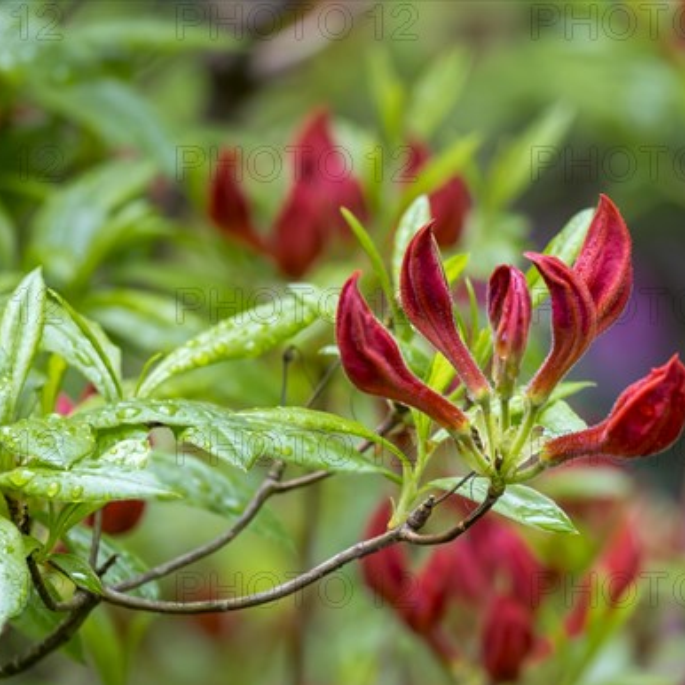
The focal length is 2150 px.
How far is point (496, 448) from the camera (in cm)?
47.8
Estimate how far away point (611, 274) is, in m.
0.480
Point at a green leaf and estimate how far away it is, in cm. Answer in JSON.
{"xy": [236, 435], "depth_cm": 47.8}
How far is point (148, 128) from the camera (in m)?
0.718
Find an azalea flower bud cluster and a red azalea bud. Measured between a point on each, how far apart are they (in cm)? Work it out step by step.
Azalea flower bud cluster: at (510, 334), depth ≈ 47.6 cm
Red azalea bud: at (437, 307), depth ≈ 48.4 cm
Difference across the image ≈ 1.7 cm
Depth difference = 48.4 - 47.6 = 0.8 cm
Straight-line distance = sqrt(difference across the image^2 + depth difference^2) = sqrt(1.7^2 + 0.8^2) = 1.9 cm
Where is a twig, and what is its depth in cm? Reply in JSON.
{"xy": [316, 570], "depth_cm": 48.0}
